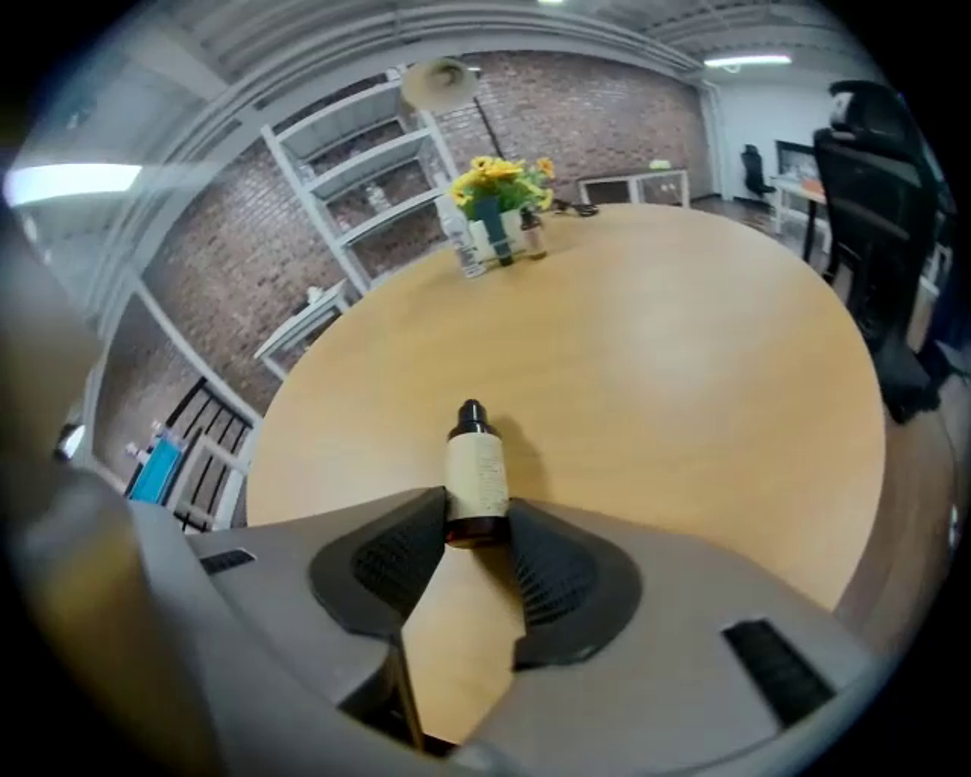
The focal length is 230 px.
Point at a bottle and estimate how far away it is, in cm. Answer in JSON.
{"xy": [477, 474], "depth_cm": 10.6}
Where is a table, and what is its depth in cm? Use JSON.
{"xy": [668, 364], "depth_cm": 13.4}
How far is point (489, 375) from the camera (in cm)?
19.5
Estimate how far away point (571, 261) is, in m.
0.304
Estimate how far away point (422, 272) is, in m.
0.591
